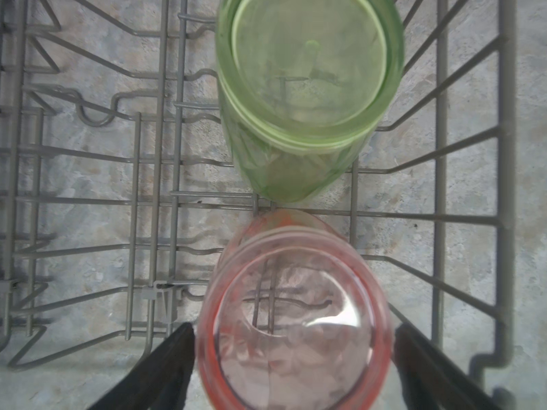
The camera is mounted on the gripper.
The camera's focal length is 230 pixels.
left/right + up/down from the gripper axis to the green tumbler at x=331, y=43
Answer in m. right by 0.014 meters and up by 0.098 meters
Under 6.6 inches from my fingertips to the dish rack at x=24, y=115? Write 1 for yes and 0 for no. 0
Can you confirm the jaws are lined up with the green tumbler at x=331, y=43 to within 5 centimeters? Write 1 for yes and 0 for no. 0
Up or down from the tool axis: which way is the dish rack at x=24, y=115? up
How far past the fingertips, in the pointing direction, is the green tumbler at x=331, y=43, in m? approx. 0.028 meters
